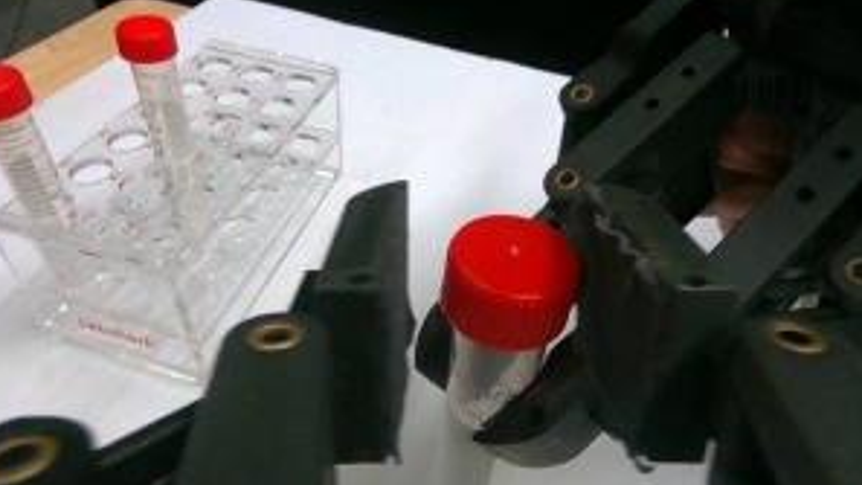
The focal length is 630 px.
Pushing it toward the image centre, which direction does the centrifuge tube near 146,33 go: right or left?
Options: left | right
right
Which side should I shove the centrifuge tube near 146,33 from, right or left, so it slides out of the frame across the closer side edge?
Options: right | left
right
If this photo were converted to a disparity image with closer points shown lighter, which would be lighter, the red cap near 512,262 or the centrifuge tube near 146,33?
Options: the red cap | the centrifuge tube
the red cap
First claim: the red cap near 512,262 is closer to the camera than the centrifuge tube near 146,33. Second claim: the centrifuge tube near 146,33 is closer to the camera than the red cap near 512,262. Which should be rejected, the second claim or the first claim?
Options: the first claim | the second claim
the second claim
